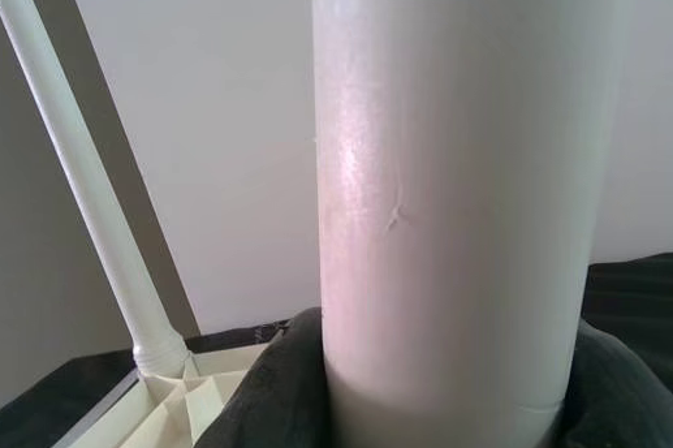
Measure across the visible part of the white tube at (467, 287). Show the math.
Real size ~ 3.3 cm
Edges: (322, 287), (582, 287)
Apparent size = 582 - 322 = 260 px
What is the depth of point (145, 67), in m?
0.545
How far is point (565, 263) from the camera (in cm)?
6.2
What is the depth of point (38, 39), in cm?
46.4
